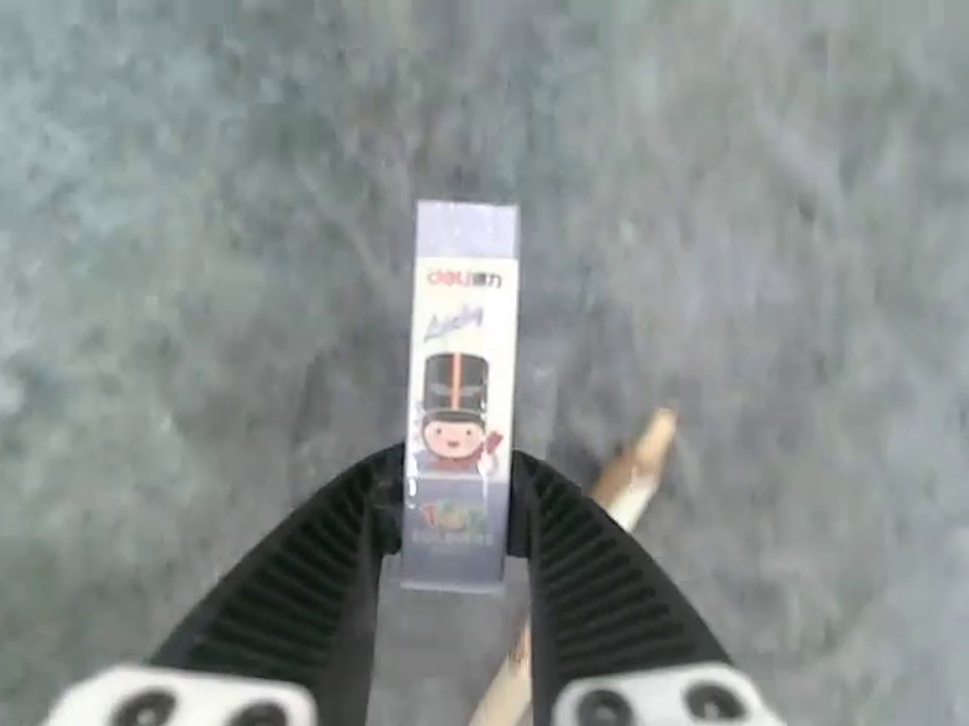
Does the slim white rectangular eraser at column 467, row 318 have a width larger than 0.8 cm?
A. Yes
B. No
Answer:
A. Yes
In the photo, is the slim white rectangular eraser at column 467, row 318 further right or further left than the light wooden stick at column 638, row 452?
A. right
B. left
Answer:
B. left
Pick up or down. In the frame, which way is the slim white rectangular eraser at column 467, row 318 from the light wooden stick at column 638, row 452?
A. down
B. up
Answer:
B. up
